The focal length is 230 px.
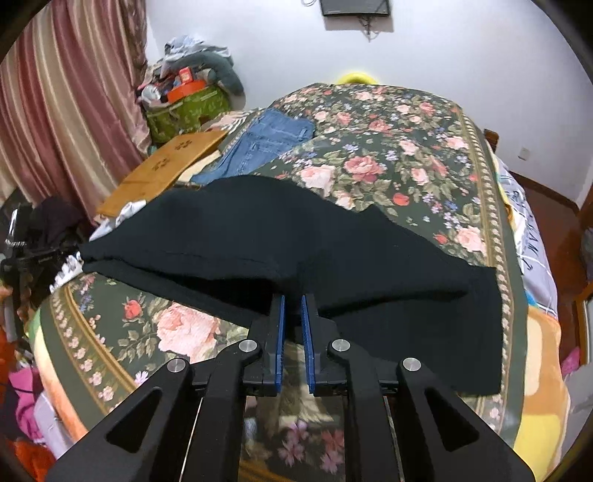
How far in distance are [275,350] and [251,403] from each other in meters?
0.06

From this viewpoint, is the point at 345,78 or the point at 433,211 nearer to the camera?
the point at 433,211

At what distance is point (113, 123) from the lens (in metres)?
1.12

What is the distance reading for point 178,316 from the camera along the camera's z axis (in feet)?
0.48

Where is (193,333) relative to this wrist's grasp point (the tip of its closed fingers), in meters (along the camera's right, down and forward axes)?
(-0.066, 0.023, 0.008)

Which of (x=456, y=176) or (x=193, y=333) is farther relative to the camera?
(x=456, y=176)

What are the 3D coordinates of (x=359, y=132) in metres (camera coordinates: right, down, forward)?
(0.134, -0.218, 0.390)

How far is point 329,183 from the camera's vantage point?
1.059 feet

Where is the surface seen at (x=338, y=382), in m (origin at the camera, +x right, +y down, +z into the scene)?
(0.015, 0.042, 0.061)

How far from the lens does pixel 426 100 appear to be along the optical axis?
0.47 meters

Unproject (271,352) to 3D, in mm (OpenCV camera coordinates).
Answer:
(-6, 37, 73)

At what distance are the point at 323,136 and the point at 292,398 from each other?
0.41 meters

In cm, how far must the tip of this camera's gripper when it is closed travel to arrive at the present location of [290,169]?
26.8

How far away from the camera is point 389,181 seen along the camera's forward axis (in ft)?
1.09

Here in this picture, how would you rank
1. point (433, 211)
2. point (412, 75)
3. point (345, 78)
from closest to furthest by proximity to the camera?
point (433, 211), point (412, 75), point (345, 78)

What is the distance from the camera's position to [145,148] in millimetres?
1406

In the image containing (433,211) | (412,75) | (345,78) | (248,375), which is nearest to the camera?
(248,375)

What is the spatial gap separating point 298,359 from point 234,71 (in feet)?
6.17

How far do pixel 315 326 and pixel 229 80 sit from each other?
178.6 cm

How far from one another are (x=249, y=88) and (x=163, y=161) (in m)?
1.13

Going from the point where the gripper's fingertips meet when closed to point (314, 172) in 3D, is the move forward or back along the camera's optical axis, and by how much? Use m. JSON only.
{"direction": "forward", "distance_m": 0.198}

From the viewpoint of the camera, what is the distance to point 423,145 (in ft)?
1.35

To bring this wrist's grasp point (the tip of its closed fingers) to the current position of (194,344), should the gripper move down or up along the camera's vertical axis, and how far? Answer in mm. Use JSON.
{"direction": "down", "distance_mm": 28}

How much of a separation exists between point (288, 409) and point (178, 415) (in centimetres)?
7.9

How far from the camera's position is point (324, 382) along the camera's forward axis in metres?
0.06

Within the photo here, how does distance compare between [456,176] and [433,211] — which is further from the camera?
[456,176]

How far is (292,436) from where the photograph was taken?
92 millimetres
